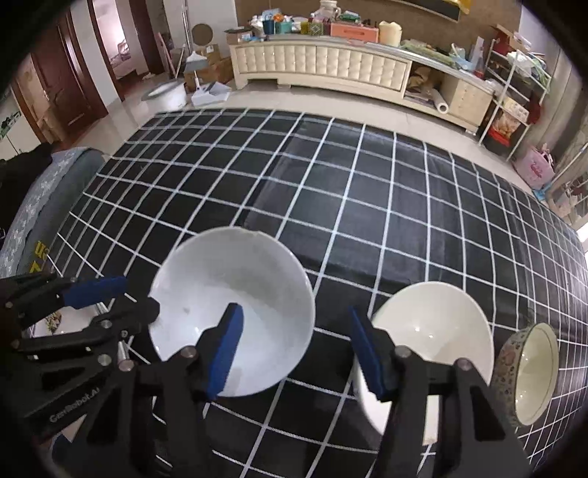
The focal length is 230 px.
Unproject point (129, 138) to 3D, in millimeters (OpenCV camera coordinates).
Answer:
(-346, -234, 338)

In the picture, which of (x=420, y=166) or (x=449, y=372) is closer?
(x=449, y=372)

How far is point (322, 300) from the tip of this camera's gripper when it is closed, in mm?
61

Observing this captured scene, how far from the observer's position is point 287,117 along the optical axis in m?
0.316

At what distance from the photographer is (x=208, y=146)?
0.950 feet

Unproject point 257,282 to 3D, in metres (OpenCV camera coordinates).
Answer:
(-0.027, 0.024, 0.162)

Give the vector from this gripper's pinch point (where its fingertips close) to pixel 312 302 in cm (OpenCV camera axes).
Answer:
(1.0, -0.5, 0.1)

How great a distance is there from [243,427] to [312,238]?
18.2 centimetres

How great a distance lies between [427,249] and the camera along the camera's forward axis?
0.665 ft

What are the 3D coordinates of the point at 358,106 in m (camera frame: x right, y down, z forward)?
(0.386, -0.849, 1.103)

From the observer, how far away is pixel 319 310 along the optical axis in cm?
18.1

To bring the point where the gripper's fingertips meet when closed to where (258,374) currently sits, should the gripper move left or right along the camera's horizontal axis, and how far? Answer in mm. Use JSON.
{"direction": "left", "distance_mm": 22}

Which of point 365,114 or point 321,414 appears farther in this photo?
point 365,114

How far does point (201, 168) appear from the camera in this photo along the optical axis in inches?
10.49

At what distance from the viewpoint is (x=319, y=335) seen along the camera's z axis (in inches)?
6.74

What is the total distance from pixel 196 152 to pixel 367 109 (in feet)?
3.962

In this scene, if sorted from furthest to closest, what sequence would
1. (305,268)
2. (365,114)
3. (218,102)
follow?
(218,102) → (365,114) → (305,268)

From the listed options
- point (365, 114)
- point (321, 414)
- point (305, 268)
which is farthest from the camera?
point (365, 114)

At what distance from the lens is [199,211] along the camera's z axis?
0.233 m

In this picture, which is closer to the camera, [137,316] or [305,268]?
[137,316]

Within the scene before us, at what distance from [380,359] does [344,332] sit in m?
0.099

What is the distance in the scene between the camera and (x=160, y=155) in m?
0.292

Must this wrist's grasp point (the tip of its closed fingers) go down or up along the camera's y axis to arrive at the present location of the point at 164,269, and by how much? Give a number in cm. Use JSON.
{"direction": "up", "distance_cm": 2.2}

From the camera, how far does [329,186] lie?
0.796ft

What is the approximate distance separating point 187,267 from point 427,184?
285mm

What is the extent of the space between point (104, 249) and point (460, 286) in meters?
0.420

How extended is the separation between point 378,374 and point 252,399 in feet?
0.408
